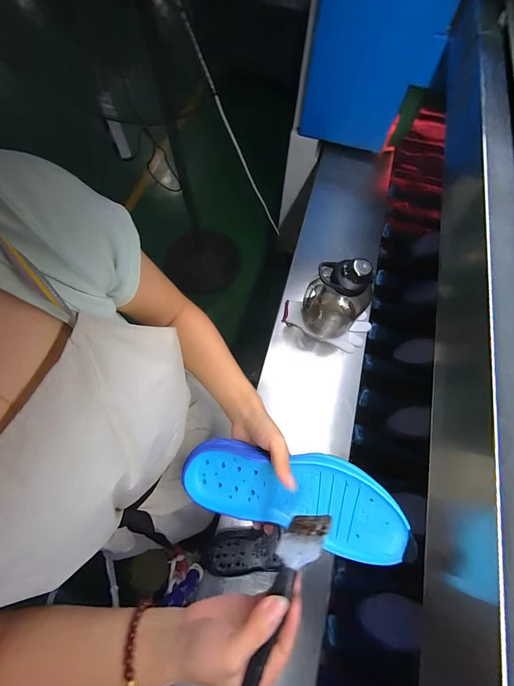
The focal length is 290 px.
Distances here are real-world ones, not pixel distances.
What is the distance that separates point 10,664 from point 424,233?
3.707ft

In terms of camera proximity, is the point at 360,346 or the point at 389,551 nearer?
the point at 389,551

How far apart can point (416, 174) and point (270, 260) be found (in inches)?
28.24

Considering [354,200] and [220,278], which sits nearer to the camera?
[354,200]

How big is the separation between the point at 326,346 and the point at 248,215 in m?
0.930

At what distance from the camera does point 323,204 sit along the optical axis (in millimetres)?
869

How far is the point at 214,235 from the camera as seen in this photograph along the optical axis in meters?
1.478

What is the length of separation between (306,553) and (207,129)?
128.4 centimetres

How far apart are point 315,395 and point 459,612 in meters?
0.455

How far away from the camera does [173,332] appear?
0.283m

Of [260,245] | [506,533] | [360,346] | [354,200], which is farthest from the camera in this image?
[260,245]

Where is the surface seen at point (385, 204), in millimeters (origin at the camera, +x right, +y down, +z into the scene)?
(410, -441, 922)

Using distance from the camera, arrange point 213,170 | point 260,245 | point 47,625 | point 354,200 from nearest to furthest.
point 47,625
point 354,200
point 213,170
point 260,245

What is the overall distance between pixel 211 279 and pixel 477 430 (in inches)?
53.10

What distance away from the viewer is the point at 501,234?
1.112 ft

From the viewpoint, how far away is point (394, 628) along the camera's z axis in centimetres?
54.7

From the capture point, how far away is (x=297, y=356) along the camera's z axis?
0.728m

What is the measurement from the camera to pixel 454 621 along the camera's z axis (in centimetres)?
51.7

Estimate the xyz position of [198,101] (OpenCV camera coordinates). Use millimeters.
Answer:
(-194, -808, 967)

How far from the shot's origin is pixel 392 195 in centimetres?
96.4

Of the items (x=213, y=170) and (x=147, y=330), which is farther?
(x=213, y=170)

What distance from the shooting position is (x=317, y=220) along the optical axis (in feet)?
2.807

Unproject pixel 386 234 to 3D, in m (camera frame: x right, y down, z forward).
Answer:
(0.396, -0.333, 0.886)
